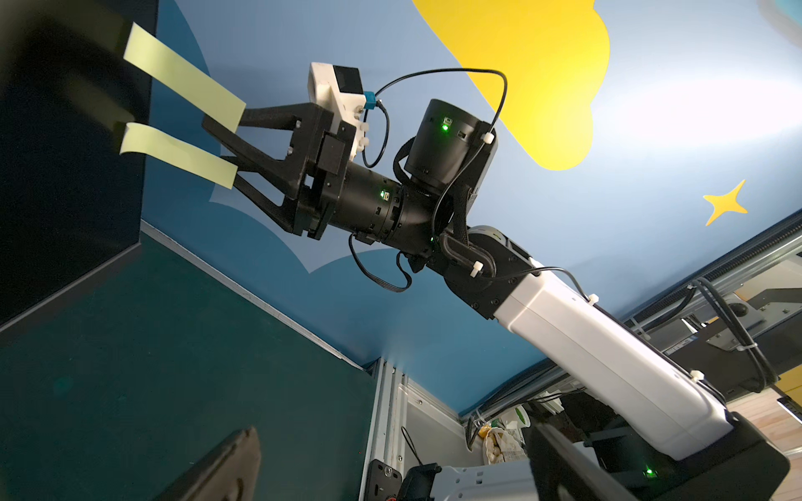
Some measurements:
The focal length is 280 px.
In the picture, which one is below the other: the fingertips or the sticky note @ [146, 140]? The fingertips.
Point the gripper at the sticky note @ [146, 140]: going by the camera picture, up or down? Up.
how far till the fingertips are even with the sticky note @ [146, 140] 13.7 cm.
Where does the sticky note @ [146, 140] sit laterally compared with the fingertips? 16.2 cm to the left.
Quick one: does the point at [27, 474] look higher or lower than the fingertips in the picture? Lower.
